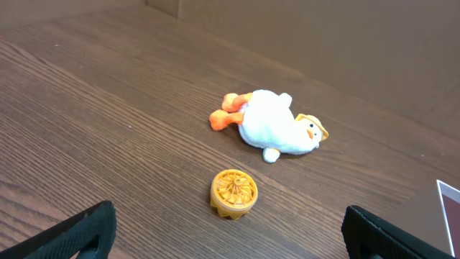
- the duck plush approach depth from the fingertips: 20.6 cm
